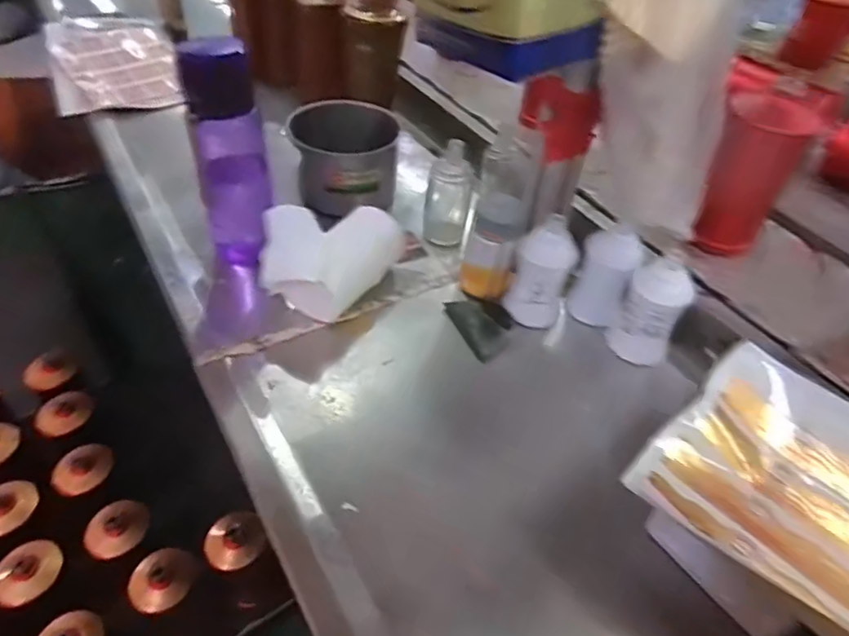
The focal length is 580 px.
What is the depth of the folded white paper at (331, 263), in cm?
61.3
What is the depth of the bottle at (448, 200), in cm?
69.7
